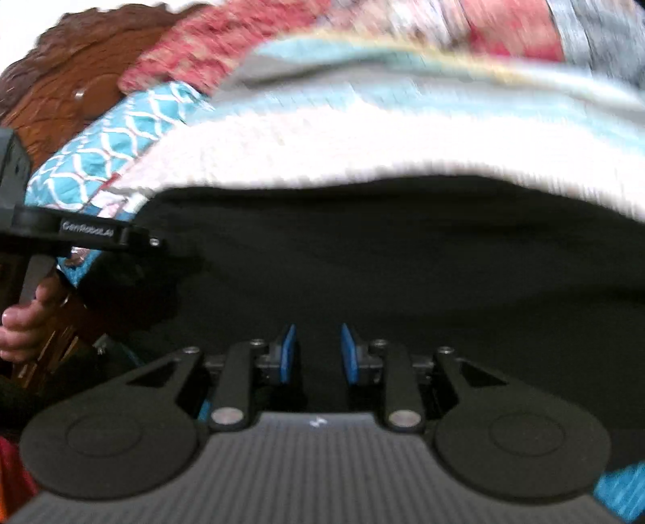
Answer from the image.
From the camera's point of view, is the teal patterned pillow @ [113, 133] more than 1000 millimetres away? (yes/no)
no

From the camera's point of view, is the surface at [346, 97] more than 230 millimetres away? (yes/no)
yes

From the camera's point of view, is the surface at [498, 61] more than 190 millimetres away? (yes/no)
yes

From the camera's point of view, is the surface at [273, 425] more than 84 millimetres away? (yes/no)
no

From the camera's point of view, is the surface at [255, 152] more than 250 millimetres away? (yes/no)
yes

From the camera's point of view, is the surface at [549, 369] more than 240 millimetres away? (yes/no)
no

